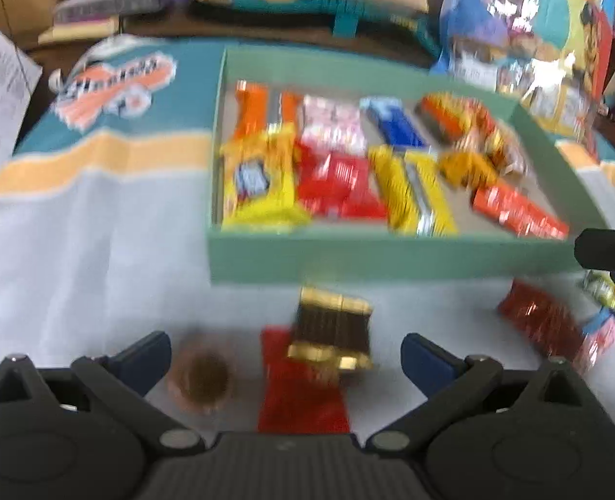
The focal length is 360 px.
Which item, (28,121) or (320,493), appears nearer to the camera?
(320,493)

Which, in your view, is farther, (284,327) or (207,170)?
(207,170)

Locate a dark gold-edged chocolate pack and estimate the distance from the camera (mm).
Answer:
(330,335), 205 mm

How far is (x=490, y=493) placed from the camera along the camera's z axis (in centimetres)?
4.2

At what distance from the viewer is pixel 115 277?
21.1 cm

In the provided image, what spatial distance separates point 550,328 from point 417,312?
0.12 m

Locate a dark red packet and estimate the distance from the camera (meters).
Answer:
(539, 322), 0.236 meters

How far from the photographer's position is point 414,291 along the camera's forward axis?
0.25 meters

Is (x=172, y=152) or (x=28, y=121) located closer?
(x=172, y=152)

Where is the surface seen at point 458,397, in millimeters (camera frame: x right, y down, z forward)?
(37, 35, 76)

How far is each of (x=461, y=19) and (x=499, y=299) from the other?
16.39 inches

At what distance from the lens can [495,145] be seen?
1.132 feet

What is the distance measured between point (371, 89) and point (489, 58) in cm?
23.6

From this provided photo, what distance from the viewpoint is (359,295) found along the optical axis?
240 millimetres

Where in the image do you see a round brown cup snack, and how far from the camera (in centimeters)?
(203, 381), 18.5 centimeters

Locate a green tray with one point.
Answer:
(376, 259)

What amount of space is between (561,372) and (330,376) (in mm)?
133

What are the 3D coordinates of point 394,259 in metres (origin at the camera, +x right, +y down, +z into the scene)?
(0.055, 0.006, 0.223)

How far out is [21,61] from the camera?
1.270ft

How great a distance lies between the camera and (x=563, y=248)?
24.8cm

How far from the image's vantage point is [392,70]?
1.159 ft
